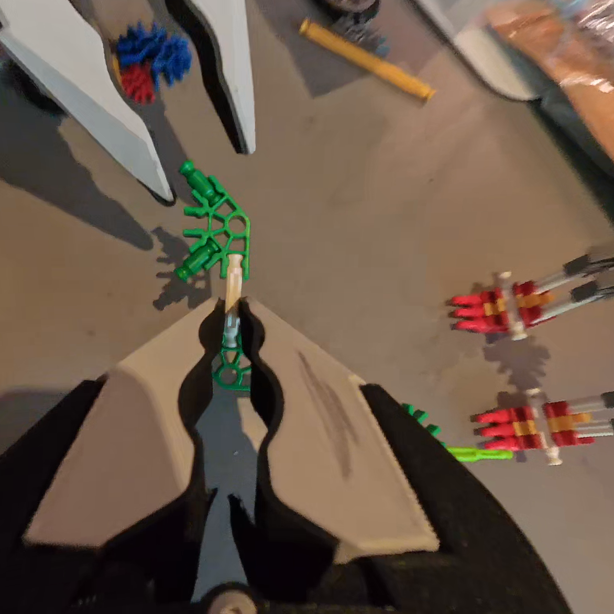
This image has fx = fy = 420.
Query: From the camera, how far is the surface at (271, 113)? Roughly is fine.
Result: Approx. 24 cm.
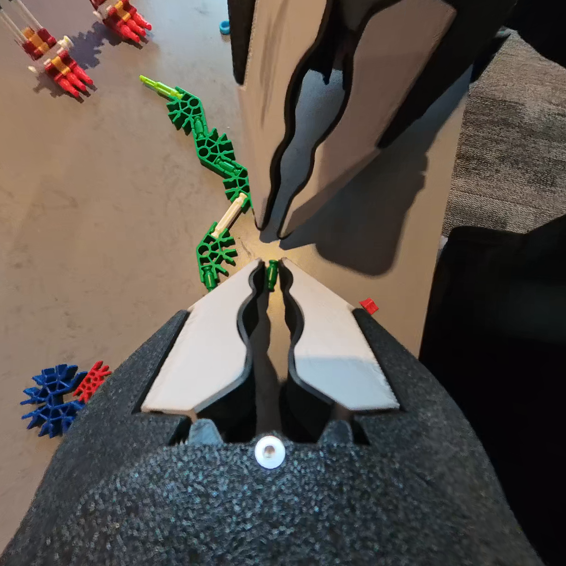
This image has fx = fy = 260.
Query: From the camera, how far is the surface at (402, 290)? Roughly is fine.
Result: Approx. 15 cm.
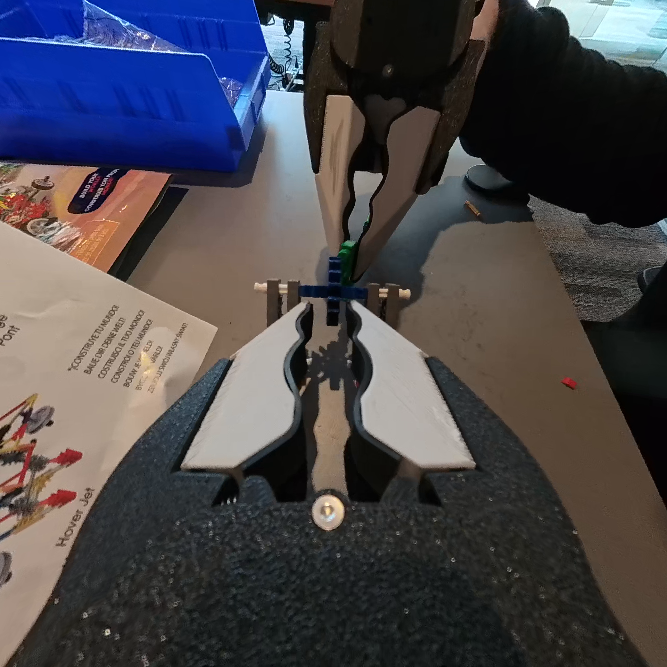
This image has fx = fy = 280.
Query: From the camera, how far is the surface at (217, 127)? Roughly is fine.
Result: Approx. 28 cm.
